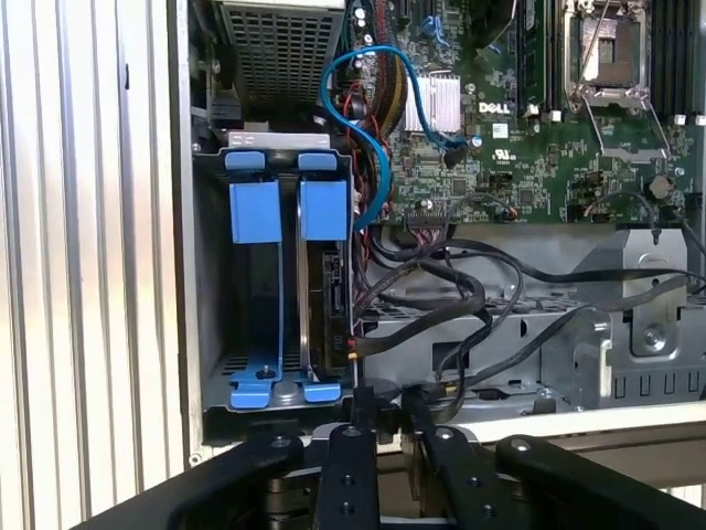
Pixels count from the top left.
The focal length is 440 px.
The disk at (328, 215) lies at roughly 20cm from the camera.
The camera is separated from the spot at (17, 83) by 31cm.
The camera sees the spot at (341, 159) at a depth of 20cm.
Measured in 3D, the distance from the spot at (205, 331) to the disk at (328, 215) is 9cm.
